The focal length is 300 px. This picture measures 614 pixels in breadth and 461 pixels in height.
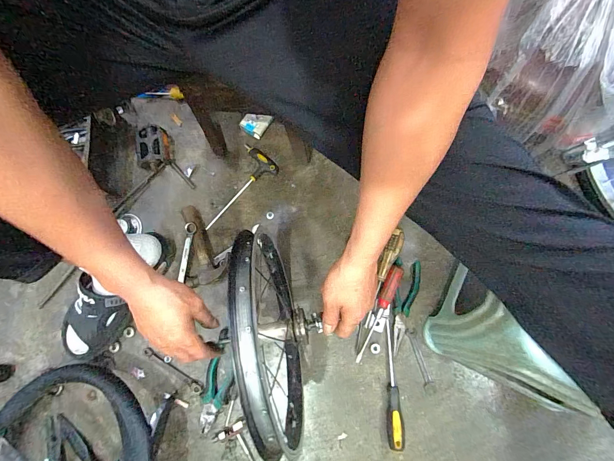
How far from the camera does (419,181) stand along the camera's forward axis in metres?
0.31

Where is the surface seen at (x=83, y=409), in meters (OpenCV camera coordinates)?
(-0.436, 0.349, 0.586)

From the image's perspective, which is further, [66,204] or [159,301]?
[159,301]

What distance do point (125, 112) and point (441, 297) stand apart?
843 millimetres

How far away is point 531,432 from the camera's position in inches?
21.17

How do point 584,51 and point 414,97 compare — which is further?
point 584,51

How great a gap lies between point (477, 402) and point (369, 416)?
0.20 metres

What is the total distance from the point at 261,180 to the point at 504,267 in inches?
19.26

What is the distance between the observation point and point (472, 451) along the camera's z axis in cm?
53.7

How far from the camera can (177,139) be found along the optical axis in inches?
28.61

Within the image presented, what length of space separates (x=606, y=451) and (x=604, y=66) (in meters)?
0.63

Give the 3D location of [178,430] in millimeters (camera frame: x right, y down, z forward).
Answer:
(-245, 380, 571)

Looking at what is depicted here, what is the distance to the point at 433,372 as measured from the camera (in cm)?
56.6

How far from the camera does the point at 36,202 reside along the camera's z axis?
26.2 centimetres

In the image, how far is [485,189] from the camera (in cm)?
36.2

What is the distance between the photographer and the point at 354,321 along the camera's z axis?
1.338 feet

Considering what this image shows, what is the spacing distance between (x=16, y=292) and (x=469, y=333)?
0.91 metres

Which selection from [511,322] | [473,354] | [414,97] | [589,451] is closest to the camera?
[414,97]

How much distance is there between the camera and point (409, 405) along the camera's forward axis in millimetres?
554

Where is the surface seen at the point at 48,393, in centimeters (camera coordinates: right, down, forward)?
(-51.1, 32.3, 59.4)

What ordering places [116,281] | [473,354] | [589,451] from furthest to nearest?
[589,451] → [473,354] → [116,281]

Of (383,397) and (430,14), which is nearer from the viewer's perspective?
(430,14)

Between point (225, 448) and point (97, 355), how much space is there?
1.004 ft
